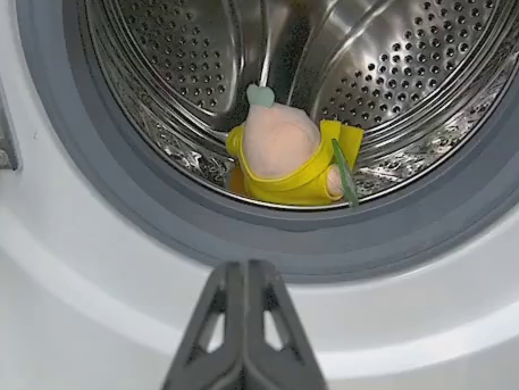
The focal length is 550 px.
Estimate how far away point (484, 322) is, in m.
0.409
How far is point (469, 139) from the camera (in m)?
0.400
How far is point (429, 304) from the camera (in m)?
0.412
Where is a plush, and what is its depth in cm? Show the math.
Position in the image: (279, 144)
Opposite edges: (229, 132), (344, 173)
Apparent size = √((344 - 229)² + (173 - 132)²) = 122 px
Actual size ≈ 10.7 cm
Distance = focal length × actual size / apparent size = 550 × 10.7 / 122 = 48.2 cm
